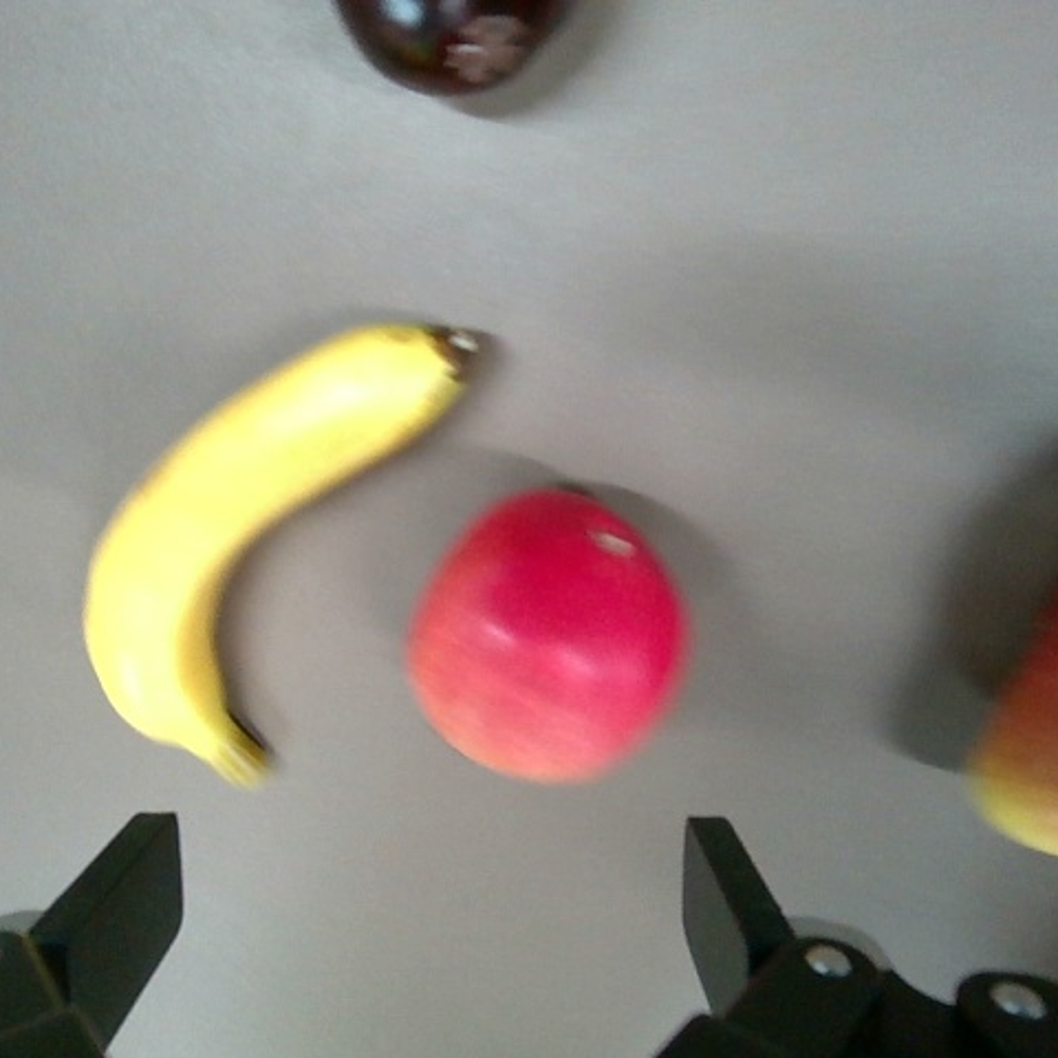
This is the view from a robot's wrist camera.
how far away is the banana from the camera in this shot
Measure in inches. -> 9.3
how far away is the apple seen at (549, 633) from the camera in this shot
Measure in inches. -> 8.2
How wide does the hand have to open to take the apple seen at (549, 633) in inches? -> 2.8
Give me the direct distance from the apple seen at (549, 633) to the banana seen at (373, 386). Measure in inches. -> 3.3
